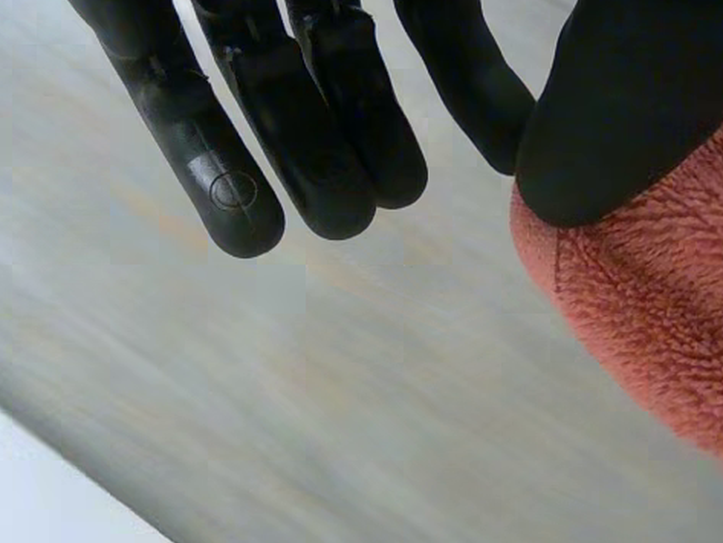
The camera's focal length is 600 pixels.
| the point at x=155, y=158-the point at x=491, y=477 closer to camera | The point at x=491, y=477. |
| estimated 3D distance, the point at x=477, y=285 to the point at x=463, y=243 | 0.036 meters. |
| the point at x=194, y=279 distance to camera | 0.542 meters. |
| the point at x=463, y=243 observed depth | 0.495 meters. |
